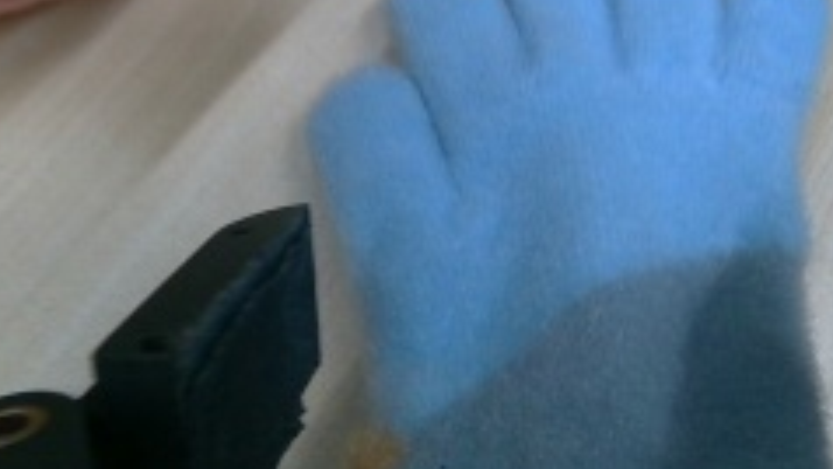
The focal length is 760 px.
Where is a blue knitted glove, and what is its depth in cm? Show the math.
Pixel: (558, 166)
Edge pixels: (365, 302), (801, 264)
Span in the image = √((801 - 365)² + (302 - 264)²) = 438 px
Physical span ≈ 6.3 cm
Depth = focal length × physical span / span in the image = 760 × 6.3 / 438 = 10.9 cm
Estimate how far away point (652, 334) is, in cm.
9.7
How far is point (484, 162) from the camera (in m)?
0.12
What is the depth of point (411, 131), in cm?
11.8
